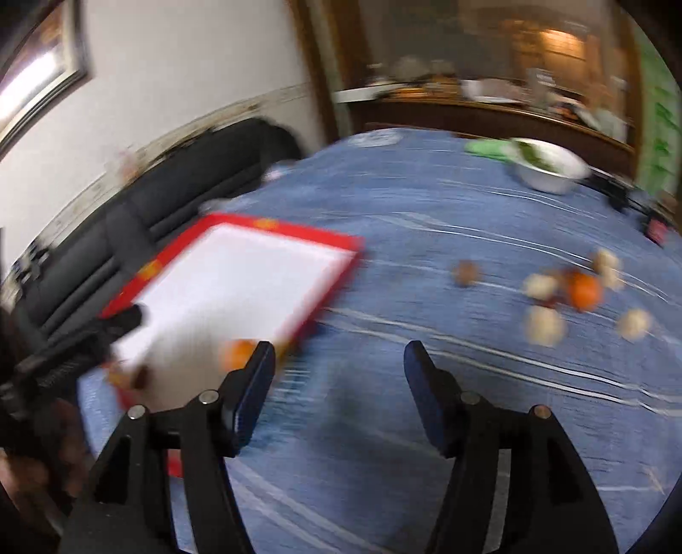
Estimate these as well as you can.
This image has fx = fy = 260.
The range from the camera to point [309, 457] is 139 mm.
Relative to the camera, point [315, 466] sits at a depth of 134 mm.
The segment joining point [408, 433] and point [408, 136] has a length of 646 mm.
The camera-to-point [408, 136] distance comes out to 573 mm.
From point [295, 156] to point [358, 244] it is 1186 mm.
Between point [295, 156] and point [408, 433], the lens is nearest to point [408, 433].
